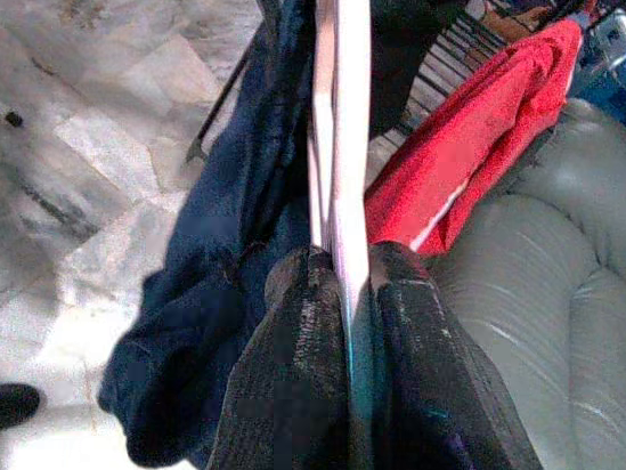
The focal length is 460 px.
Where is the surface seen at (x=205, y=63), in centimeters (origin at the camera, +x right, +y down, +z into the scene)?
(-30.9, -49.4, 131.5)

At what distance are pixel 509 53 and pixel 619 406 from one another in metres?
0.515

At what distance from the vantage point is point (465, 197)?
53.7 cm

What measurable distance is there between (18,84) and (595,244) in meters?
1.206

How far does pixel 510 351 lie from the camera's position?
58.4cm

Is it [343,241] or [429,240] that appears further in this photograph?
[429,240]

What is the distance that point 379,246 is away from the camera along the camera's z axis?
0.084 meters

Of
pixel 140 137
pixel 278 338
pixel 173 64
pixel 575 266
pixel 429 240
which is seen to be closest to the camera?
pixel 278 338

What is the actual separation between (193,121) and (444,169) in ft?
2.728

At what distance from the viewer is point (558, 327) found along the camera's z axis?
26.32 inches

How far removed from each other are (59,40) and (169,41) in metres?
0.294

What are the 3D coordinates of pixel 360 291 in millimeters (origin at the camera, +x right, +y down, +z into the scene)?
(8, 9, 75)

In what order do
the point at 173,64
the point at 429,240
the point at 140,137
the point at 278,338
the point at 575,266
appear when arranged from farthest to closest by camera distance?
the point at 173,64 → the point at 140,137 → the point at 575,266 → the point at 429,240 → the point at 278,338

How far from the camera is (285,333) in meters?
0.064

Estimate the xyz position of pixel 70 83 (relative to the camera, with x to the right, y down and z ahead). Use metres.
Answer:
(-0.554, -0.345, 1.038)

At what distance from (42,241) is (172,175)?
0.303m

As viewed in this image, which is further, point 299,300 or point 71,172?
point 71,172

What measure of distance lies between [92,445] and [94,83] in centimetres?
80.1

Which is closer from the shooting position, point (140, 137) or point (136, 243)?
point (136, 243)

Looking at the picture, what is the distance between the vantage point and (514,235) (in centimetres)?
76.5

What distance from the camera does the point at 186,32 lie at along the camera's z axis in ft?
4.479

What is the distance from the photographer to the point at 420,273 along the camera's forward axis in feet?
0.246

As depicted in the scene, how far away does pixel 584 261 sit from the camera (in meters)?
0.818
